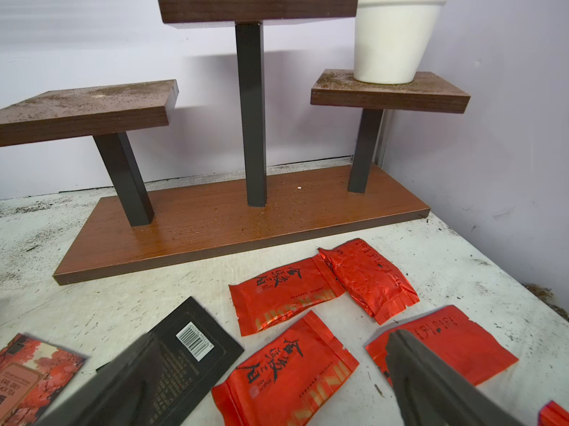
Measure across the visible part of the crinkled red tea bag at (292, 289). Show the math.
True size: about 10.6 cm
Opposite edges: (236, 311), (333, 274)
Apparent size = sqrt((333 - 236)^2 + (311 - 274)^2) = 104 px
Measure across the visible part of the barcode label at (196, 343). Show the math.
True size: about 3.2 cm
Opposite edges: (182, 328), (206, 354)
Apparent size = sqrt((206 - 182)^2 + (354 - 328)^2) = 35 px
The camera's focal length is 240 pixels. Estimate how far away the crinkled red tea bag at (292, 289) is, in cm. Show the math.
Depth = focal length * true size / apparent size = 240 * 10.6 / 104 = 24.5 cm
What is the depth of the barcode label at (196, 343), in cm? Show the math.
Depth = focal length * true size / apparent size = 240 * 3.2 / 35 = 21.9 cm
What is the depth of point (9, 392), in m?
0.179
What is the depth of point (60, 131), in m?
0.187
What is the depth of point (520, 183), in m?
0.257
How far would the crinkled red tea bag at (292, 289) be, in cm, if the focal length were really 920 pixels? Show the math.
Depth = focal length * true size / apparent size = 920 * 10.6 / 104 = 93.8 cm
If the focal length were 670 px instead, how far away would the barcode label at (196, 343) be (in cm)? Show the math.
Depth = focal length * true size / apparent size = 670 * 3.2 / 35 = 61.3 cm
